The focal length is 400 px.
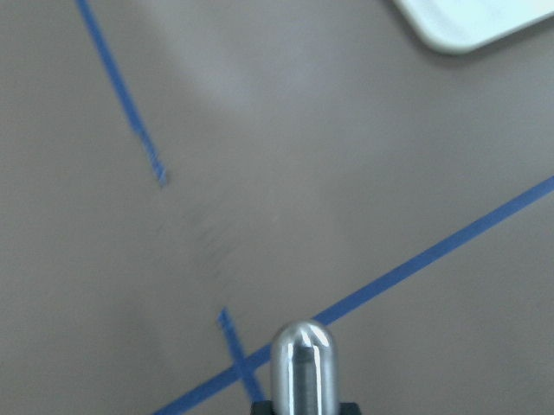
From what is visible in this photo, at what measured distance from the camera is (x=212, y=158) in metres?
0.336

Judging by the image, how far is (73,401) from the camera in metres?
0.270

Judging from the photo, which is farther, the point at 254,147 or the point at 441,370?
the point at 254,147

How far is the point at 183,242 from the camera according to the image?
0.310 m

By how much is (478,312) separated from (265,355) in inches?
6.27

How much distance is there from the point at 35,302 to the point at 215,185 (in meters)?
0.157

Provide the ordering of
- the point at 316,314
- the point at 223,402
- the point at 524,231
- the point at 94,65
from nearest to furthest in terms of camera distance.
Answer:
the point at 223,402 < the point at 316,314 < the point at 524,231 < the point at 94,65

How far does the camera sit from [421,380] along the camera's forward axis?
0.278 meters

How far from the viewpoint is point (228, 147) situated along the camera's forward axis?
34.0 cm

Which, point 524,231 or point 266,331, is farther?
point 524,231

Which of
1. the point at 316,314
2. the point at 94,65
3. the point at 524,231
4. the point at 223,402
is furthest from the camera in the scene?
the point at 94,65

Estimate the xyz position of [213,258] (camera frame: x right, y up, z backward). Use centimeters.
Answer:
(-4.9, -3.7, -30.6)

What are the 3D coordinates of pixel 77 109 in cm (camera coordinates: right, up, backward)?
(-17.4, 8.8, -35.1)

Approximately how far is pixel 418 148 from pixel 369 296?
13.7 cm

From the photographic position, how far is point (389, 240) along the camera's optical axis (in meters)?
0.313

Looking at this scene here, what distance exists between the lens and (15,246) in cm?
30.7

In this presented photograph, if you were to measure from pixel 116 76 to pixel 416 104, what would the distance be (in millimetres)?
271

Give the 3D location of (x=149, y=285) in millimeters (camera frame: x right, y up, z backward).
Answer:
(-95, -56, -298)

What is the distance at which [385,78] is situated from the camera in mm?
369

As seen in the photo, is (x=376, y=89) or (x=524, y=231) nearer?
(x=524, y=231)

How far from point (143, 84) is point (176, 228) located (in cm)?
14.1

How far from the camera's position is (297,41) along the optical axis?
37.8 cm

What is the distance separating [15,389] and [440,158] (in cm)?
36.4
